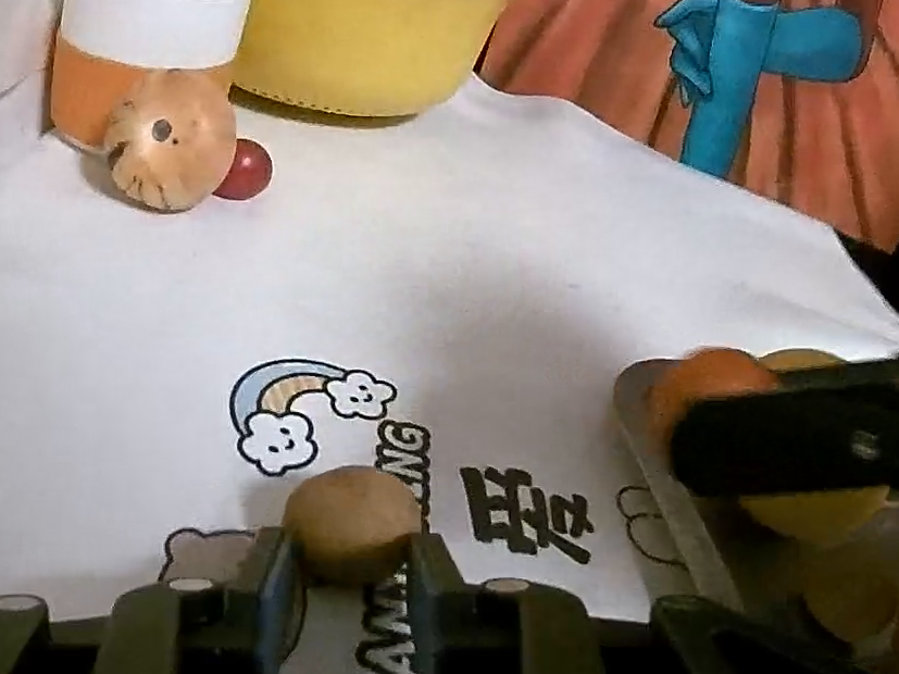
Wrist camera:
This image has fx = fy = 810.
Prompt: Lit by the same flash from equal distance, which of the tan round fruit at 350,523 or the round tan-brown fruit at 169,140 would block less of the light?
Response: the tan round fruit

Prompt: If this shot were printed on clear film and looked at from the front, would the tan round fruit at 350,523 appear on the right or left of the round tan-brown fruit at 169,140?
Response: right

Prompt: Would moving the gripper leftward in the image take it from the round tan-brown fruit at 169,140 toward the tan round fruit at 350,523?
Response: no

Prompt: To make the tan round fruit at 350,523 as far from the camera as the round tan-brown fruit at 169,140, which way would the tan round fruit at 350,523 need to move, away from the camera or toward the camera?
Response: away from the camera

